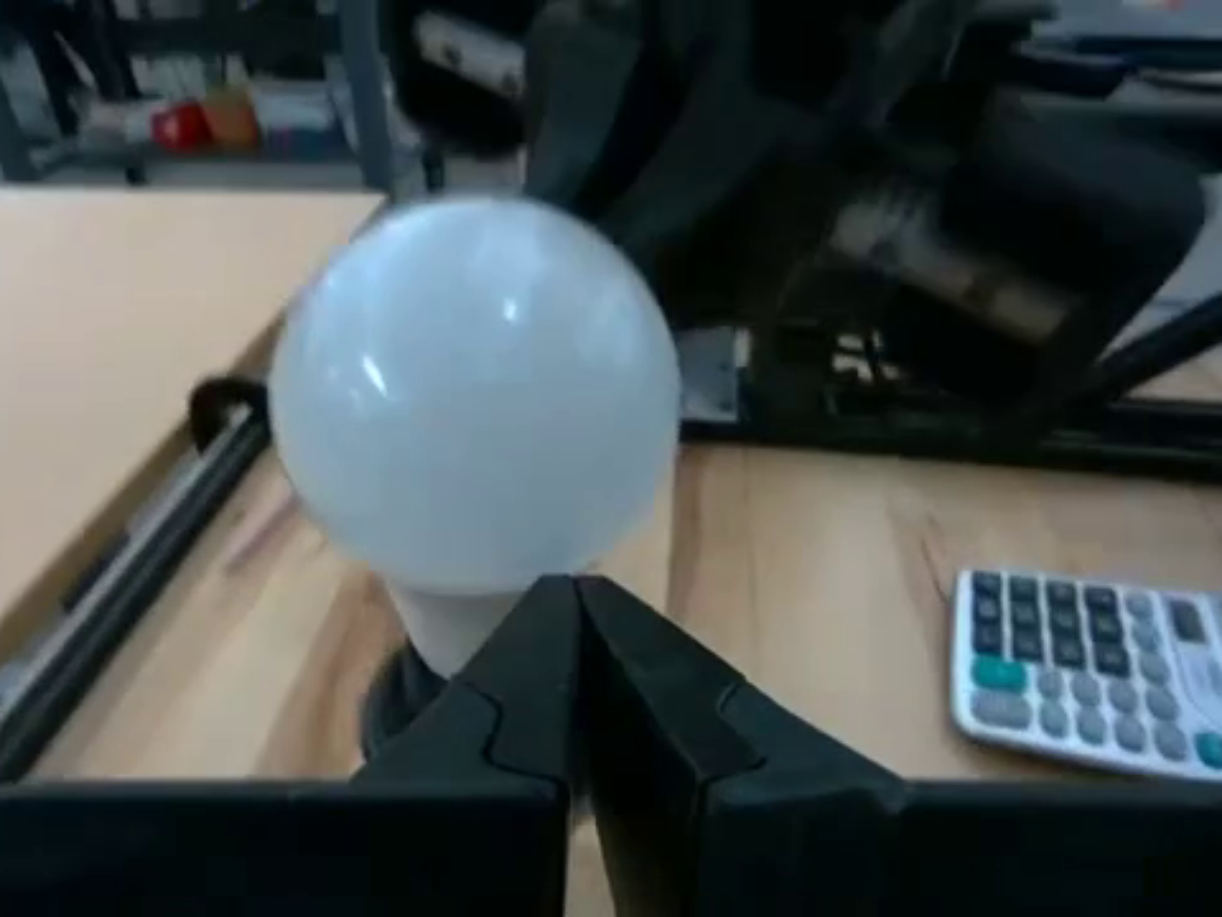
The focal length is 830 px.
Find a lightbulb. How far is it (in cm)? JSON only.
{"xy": [477, 360], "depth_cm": 12.4}
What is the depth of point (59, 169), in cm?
264.1
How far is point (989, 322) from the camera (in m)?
0.171
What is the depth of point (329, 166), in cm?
242.8
